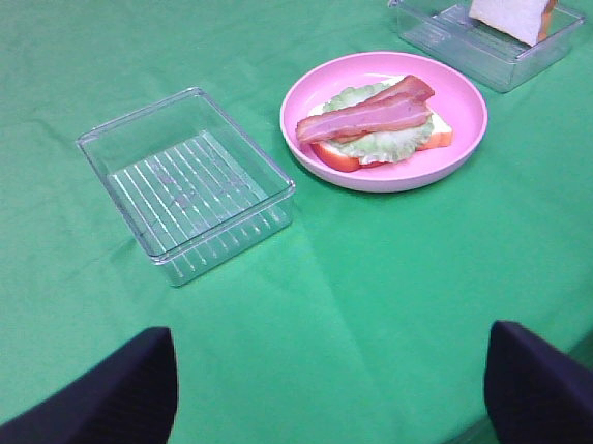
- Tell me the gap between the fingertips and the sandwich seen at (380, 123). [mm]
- 410 millimeters.
